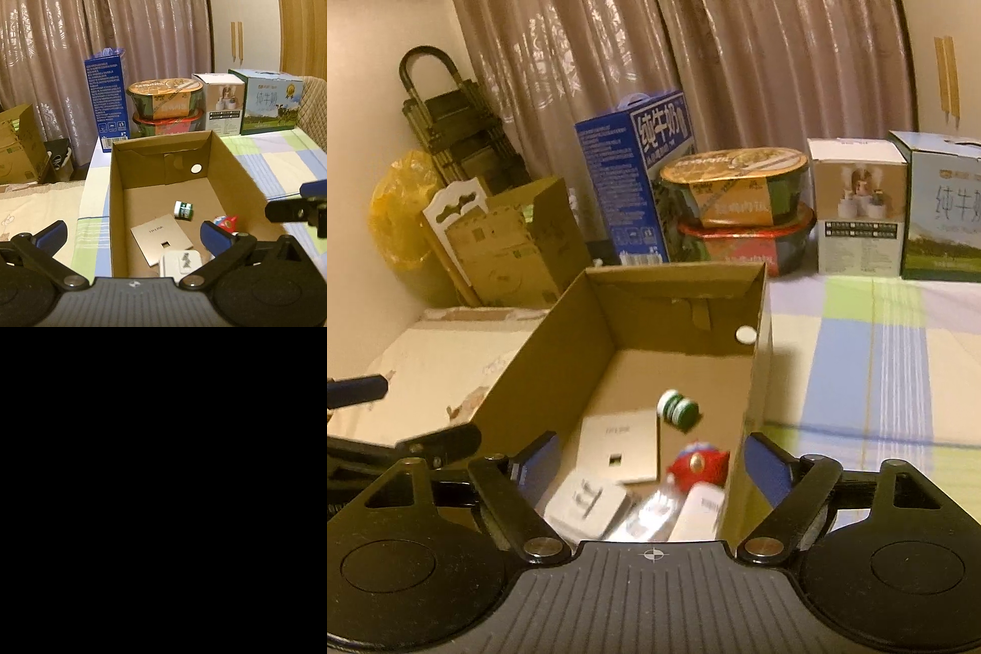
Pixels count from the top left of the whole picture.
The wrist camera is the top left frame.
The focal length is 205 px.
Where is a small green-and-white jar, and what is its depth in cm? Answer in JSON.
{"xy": [183, 210], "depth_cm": 37.4}
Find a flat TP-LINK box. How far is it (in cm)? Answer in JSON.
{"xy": [160, 239], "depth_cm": 34.9}
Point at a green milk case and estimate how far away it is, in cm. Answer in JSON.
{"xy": [271, 100], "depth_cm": 52.6}
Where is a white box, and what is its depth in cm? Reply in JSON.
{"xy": [222, 104], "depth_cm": 54.0}
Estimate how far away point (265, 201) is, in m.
0.236
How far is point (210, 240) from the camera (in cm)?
12.0
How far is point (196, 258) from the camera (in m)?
0.267
